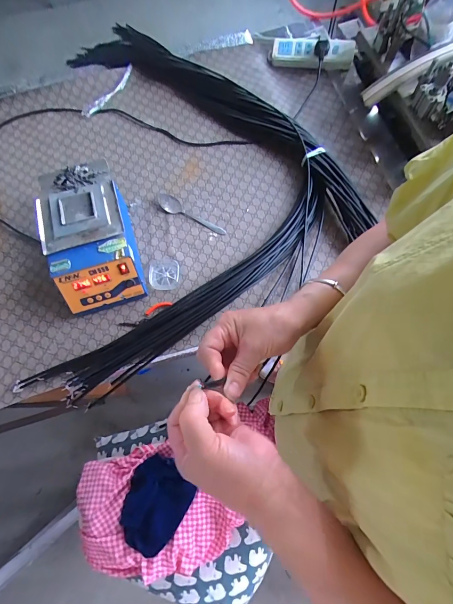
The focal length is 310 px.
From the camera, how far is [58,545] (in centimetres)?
98.9

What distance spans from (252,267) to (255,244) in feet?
0.173

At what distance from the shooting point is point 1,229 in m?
0.598

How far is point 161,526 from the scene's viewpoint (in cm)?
49.5

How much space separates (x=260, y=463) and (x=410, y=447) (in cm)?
10.2

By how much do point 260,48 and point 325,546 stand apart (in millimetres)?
735

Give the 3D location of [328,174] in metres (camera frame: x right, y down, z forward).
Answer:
(0.195, -0.245, 0.590)

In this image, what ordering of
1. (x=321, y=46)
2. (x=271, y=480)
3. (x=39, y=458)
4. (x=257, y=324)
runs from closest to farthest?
1. (x=271, y=480)
2. (x=257, y=324)
3. (x=321, y=46)
4. (x=39, y=458)

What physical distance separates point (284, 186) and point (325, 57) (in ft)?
0.762

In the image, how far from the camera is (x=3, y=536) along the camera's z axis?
98.2cm

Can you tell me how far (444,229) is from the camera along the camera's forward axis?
216 mm

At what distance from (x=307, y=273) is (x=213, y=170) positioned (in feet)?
0.938

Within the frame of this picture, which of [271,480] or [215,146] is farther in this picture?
[215,146]

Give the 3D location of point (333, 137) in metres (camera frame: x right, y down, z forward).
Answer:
(0.222, -0.340, 0.633)

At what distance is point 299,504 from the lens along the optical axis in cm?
22.6

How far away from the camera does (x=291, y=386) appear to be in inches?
14.22

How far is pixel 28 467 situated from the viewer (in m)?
1.037

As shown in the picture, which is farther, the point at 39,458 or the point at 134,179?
the point at 39,458

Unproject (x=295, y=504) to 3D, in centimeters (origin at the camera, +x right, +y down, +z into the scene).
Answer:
(5.0, 14.8, 22.5)

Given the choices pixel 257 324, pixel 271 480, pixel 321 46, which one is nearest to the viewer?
pixel 271 480

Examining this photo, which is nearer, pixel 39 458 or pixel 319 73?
pixel 319 73

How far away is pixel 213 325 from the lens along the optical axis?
1.873 feet

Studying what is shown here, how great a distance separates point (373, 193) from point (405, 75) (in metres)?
0.195
